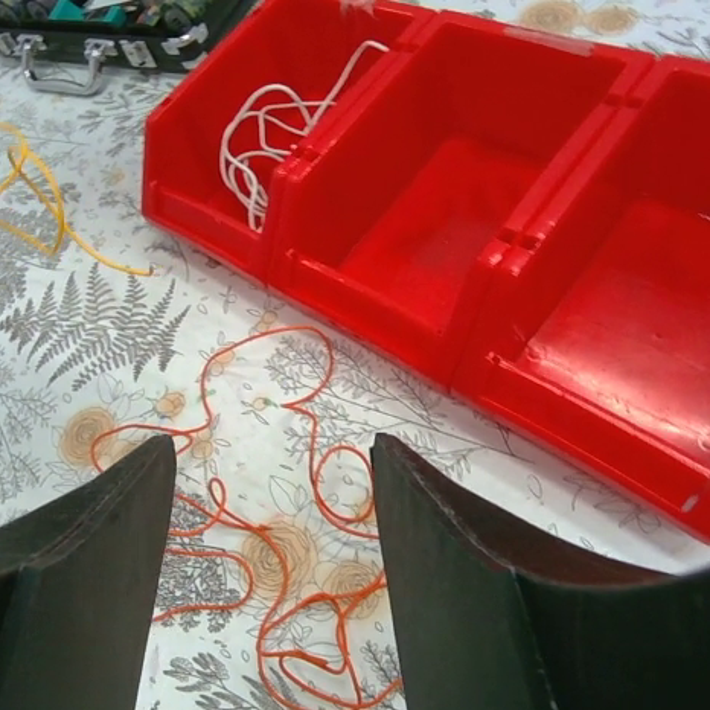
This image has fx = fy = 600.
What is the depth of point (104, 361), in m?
0.395
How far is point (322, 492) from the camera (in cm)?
31.0
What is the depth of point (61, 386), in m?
0.396
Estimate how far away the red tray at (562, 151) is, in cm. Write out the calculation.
Real size ≈ 18.0 cm
Opposite edges: (418, 371), (606, 46)
Apparent size = sqrt((606 - 418)^2 + (371 - 46)^2) = 375 px
Depth = focal length * real size / apparent size = 600 * 18.0 / 375 = 28.8 cm
